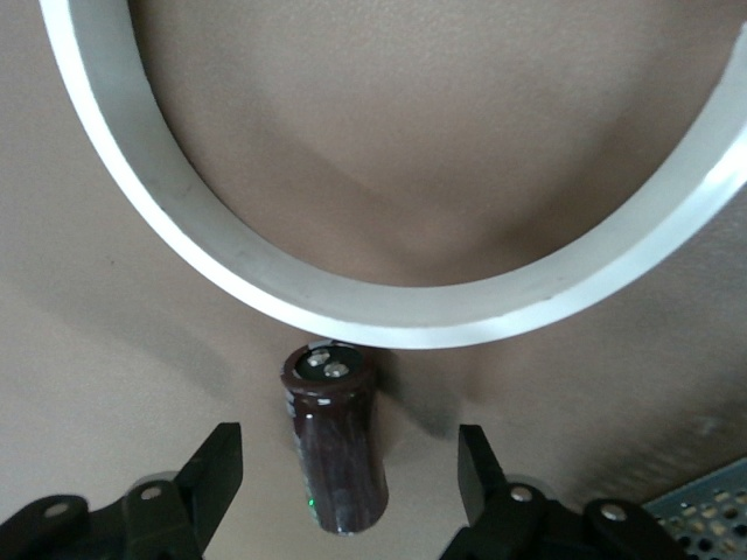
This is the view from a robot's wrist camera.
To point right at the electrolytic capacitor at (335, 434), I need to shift 0.3 centimeters left and 1.8 centimeters up.
